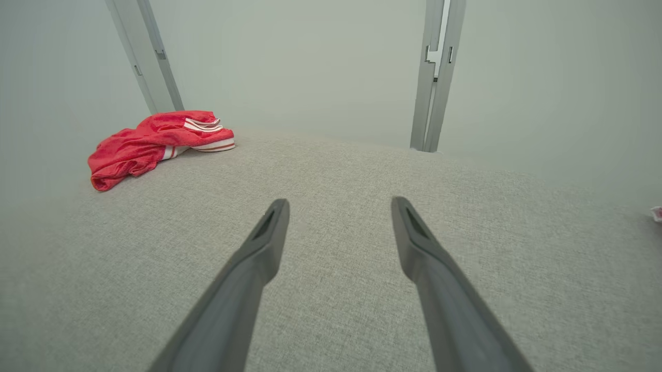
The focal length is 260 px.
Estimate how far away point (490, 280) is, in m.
0.206
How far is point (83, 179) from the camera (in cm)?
41.5
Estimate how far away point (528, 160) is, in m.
0.618
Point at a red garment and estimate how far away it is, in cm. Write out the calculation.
Location: (171, 132)
Opposite edges: (89, 166), (218, 123)
Apparent size = sqrt((218 - 89)^2 + (166 - 123)^2) = 136 px
True size: about 23.8 cm
Distance = focal length * true size / apparent size = 260 * 23.8 / 136 = 45.5 cm
